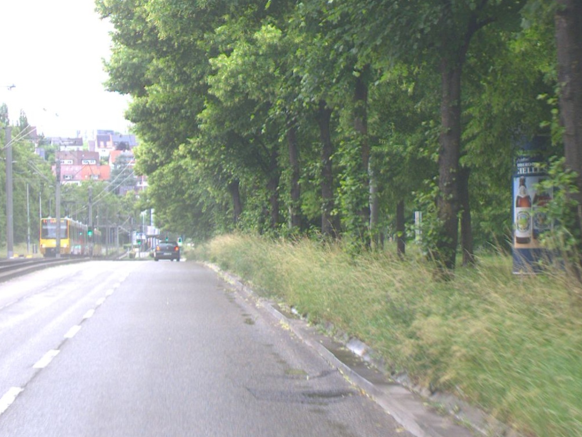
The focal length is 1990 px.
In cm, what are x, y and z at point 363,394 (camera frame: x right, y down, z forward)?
(69, 167, 1915)

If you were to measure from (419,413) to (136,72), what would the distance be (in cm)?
4138

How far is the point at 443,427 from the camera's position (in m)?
14.6

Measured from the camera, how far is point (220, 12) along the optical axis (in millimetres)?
28953

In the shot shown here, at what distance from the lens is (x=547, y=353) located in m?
13.1

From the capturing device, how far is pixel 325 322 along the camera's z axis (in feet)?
93.5

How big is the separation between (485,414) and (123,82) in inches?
1704

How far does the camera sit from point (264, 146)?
66.0m

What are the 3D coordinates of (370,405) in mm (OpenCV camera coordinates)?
(702, 1657, 17777)

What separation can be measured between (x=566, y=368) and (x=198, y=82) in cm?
4305

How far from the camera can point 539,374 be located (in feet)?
42.1

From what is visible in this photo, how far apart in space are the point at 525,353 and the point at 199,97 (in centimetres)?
4532

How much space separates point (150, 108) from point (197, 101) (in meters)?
6.42

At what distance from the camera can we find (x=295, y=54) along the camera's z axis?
145 ft

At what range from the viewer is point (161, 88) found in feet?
188

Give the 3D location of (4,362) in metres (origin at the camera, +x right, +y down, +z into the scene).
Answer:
(-3.20, 1.60, 22.13)

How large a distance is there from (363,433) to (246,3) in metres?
14.0

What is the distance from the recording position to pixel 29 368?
833 inches

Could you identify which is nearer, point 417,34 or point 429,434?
point 429,434
